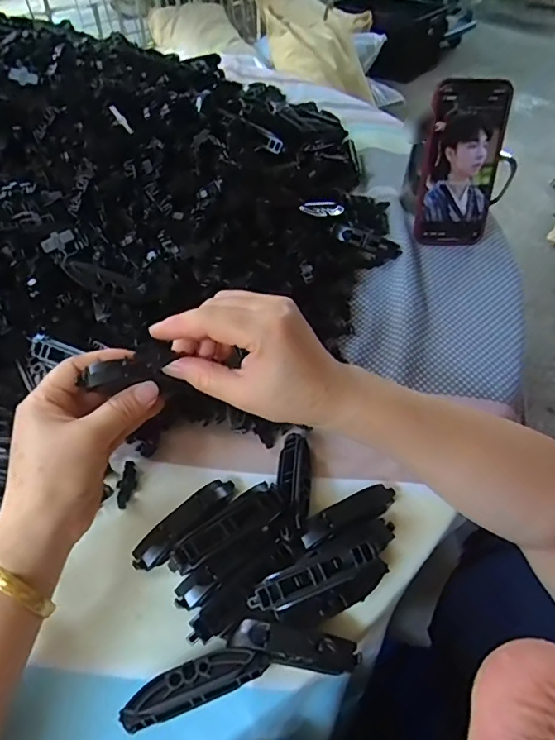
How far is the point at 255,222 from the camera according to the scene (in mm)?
471

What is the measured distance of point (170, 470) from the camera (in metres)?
0.375

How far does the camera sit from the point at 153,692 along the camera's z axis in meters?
0.273

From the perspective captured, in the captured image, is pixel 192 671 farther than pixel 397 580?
No

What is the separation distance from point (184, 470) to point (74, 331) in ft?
0.447

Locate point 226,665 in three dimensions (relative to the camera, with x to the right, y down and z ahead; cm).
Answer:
(-2.8, 16.3, 28.1)

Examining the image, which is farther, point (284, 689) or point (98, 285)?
point (98, 285)

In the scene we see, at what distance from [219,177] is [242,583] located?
33.0 cm

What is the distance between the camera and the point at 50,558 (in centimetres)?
27.1

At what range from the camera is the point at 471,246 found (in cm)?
57.1

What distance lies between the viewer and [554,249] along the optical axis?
2.042m

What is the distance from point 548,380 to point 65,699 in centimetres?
155.6

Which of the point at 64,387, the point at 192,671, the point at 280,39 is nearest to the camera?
the point at 192,671

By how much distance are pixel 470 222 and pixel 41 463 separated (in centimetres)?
49.2

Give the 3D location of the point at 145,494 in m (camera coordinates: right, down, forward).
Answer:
(-0.093, 0.088, 0.361)

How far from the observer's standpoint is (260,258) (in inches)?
18.64

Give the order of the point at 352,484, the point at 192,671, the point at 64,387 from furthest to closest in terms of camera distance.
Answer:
the point at 352,484 → the point at 64,387 → the point at 192,671

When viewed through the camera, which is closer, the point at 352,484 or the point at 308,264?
the point at 352,484

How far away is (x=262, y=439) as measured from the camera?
388 millimetres

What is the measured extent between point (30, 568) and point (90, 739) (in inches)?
3.89

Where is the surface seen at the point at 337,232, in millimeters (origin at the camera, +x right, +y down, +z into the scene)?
(64, -146, 541)

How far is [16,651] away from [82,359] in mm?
162

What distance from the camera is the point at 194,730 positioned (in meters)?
0.276
